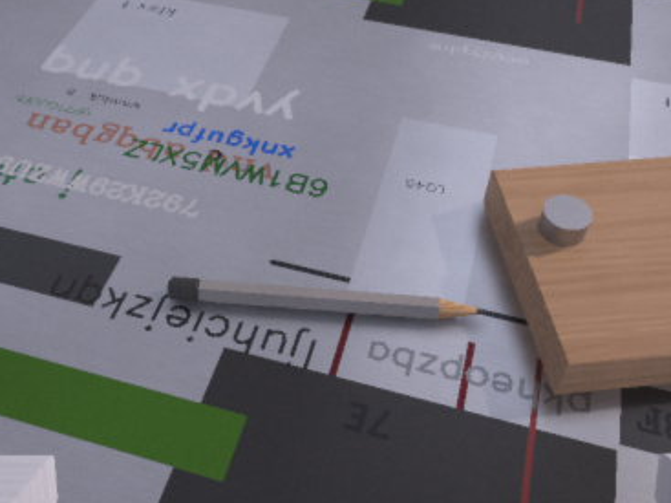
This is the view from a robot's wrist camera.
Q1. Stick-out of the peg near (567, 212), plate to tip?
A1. 0.8 centimeters

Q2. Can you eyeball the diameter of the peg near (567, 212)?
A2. 1.4 centimeters

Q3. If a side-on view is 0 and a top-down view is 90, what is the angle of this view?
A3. 50 degrees

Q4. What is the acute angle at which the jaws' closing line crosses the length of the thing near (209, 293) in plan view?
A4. 6 degrees

